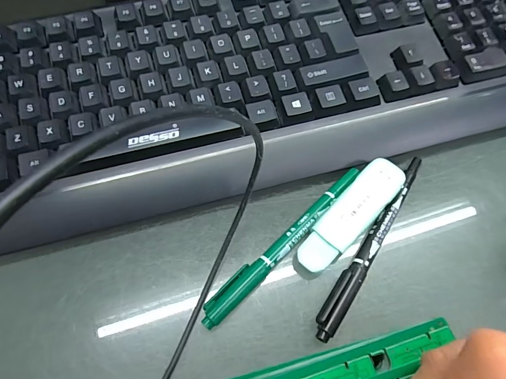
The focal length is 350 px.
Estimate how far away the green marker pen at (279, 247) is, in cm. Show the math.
Opposite edges: (357, 168), (202, 324)
Actual size across the line of sight ≈ 13.6 cm
Size in pixels = sqrt((357 - 202)^2 + (324 - 168)^2) = 220 px
Depth = focal length * actual size / size in pixels = 350 * 13.6 / 220 = 21.6 cm
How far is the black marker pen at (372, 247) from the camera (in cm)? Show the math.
Opposite edges: (421, 158), (317, 339)
Actual size across the line of sight ≈ 12.9 cm
Size in pixels = sqrt((421 - 317)^2 + (339 - 158)^2) = 209 px
Depth = focal length * actual size / size in pixels = 350 * 12.9 / 209 = 21.6 cm
